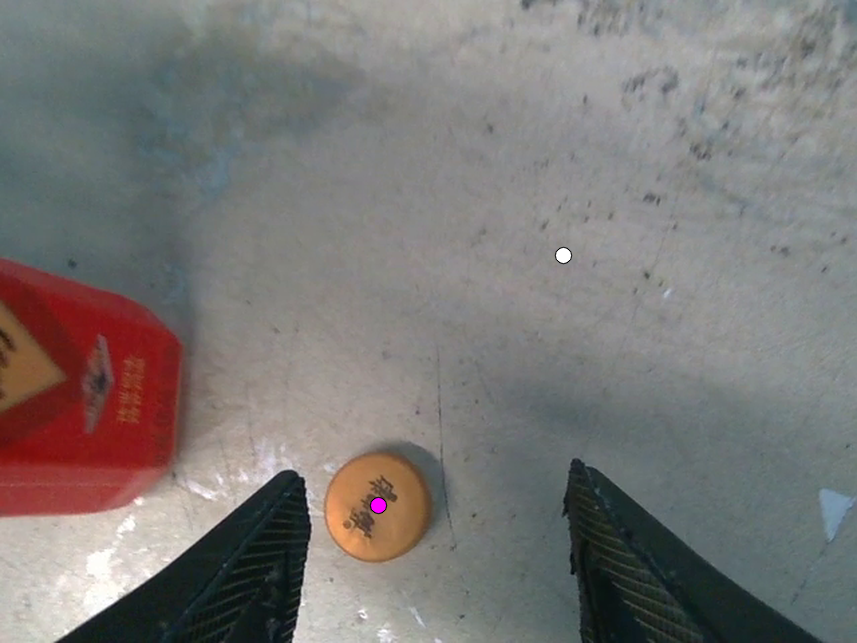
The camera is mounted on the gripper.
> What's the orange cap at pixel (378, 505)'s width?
30 millimeters
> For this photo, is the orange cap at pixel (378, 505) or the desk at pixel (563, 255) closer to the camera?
The orange cap
